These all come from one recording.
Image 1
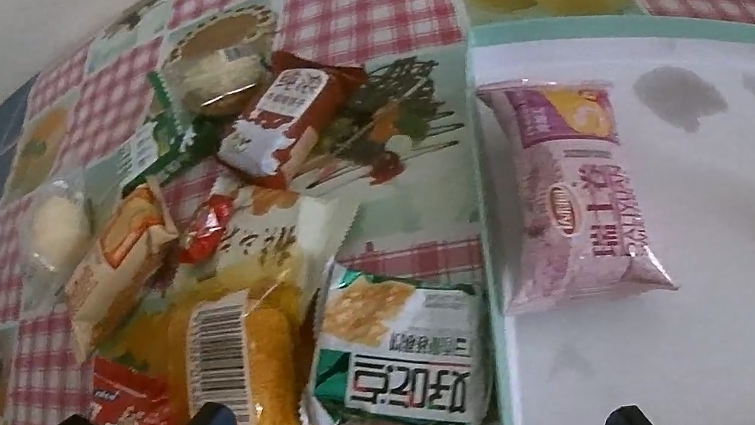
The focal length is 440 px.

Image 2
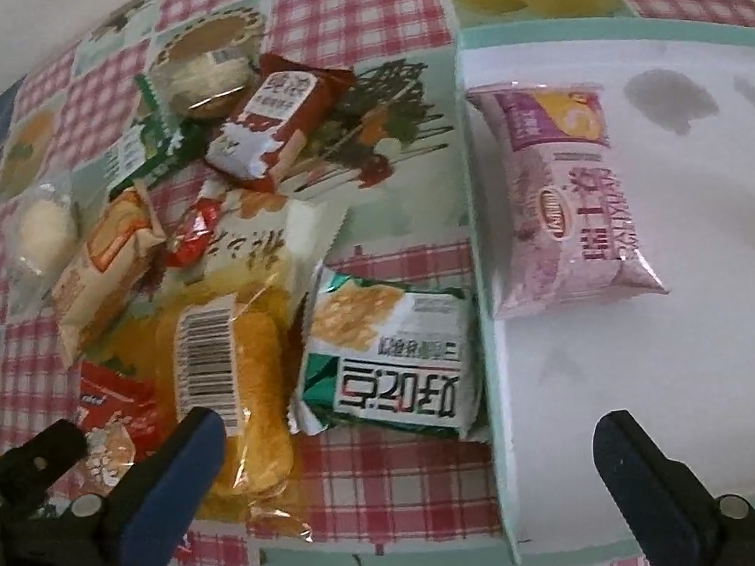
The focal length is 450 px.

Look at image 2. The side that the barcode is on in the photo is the left.
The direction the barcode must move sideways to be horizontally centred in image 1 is right.
